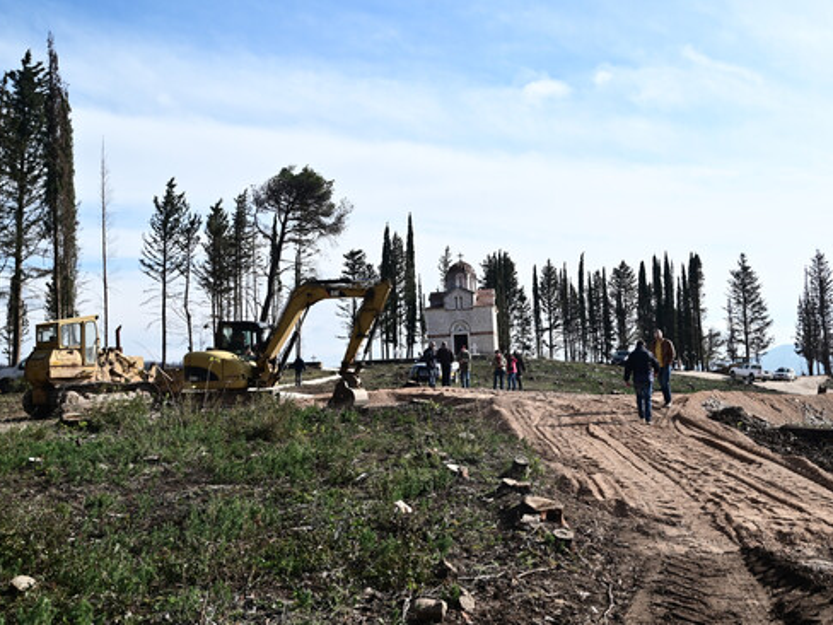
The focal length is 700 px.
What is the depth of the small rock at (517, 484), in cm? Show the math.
Opposite edges: (500, 482), (531, 488)
Real span ≈ 38.3 cm
Span in pixels = √((531 − 500)² + (488 − 482)²) = 32 px
Distance from the camera = focal length × real span ÷ span in pixels = 700 × 38.3 ÷ 32 = 837.8 cm
